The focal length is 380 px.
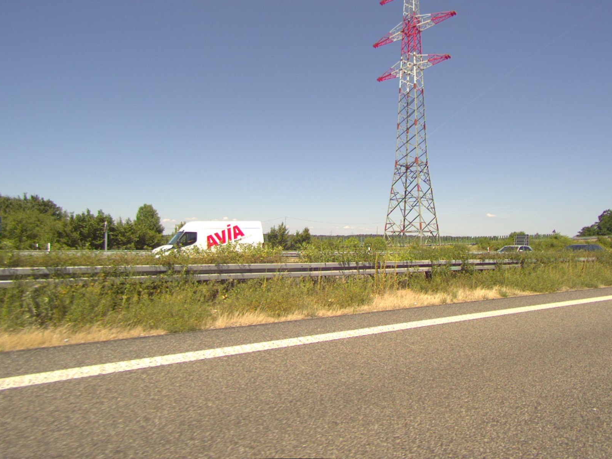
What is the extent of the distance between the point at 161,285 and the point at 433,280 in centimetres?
670

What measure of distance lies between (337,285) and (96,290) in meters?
4.64

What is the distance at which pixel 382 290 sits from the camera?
893 centimetres

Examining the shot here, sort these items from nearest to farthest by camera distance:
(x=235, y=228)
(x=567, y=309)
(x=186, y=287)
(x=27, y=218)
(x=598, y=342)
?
1. (x=598, y=342)
2. (x=186, y=287)
3. (x=567, y=309)
4. (x=235, y=228)
5. (x=27, y=218)

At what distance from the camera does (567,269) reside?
1302cm

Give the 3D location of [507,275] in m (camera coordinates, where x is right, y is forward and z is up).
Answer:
(6.06, 11.43, -1.32)

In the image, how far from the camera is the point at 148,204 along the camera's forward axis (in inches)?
1849

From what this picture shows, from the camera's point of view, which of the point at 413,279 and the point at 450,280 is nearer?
the point at 413,279

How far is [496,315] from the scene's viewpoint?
279 inches

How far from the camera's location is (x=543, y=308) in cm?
788

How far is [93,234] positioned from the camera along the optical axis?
39056 millimetres

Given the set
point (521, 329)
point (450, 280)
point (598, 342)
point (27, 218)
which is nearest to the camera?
point (598, 342)

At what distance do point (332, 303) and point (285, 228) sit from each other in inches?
585

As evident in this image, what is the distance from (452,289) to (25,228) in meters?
42.4

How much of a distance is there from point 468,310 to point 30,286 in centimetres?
740

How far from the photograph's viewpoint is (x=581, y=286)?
452 inches

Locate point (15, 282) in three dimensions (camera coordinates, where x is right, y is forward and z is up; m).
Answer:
(-4.58, 5.85, -0.80)

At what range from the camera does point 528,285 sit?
35.5 ft

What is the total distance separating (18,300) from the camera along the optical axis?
16.7ft

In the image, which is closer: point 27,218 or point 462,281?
point 462,281

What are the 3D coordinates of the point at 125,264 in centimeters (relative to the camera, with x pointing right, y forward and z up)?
(-326, 672, -61)

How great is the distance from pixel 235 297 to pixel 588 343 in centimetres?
557

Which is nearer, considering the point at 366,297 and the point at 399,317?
the point at 399,317
